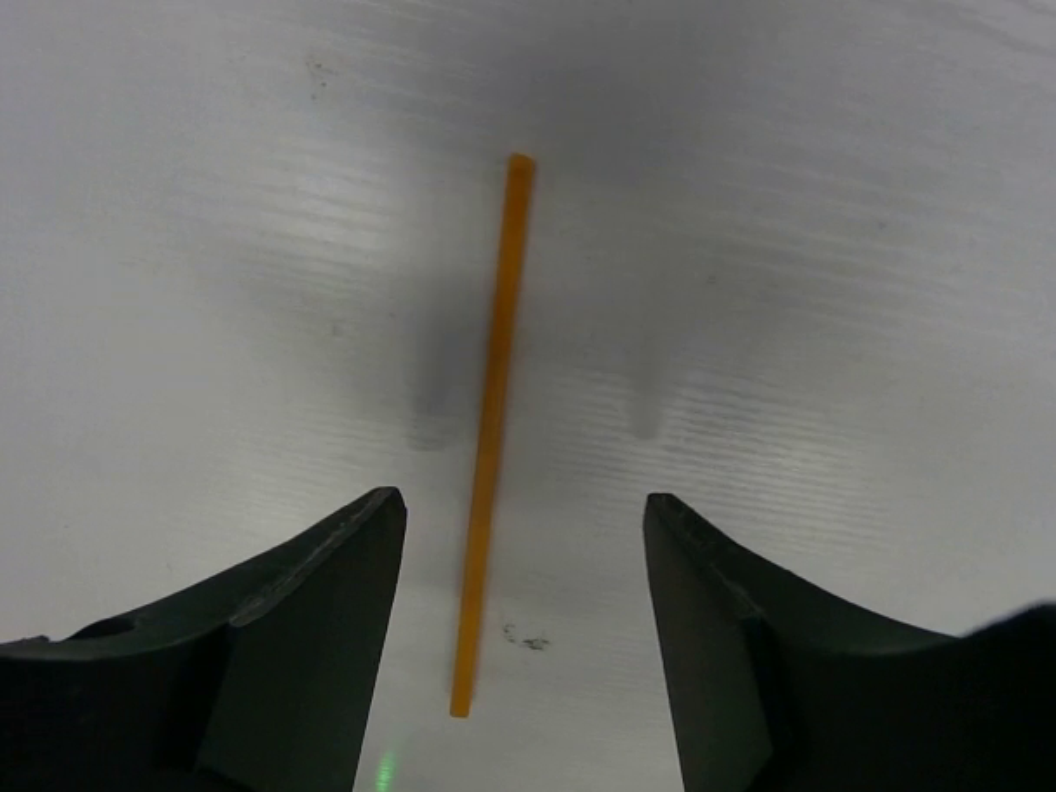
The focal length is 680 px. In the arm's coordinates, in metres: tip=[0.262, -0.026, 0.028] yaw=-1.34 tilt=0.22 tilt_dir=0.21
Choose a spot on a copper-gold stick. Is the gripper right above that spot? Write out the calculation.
Copper-gold stick: pixel (487, 435)
Spot straight below the gripper: (525, 458)
Error right in the image ~ -0.009 m
Error up in the image ~ 0.007 m
Image right, in the arm's axes = (cos(yaw), sin(yaw)) = (cos(-1.34), sin(-1.34)) = (0.229, -0.973)
Image up, in the arm's axes = (-sin(yaw), cos(yaw)) = (0.973, 0.229)
Move = error right * image right + error up * image up = -0.009 * (0.229, -0.973) + 0.007 * (0.973, 0.229) = (0.005, 0.010) m
New position = tip + move = (0.262, -0.026) + (0.005, 0.010) = (0.267, -0.016) m
Distance to move = sqrt(0.005**2 + 0.010**2) = 0.011 m
Lined up (within 0.02 m)? 0.011 < 0.02, so yes
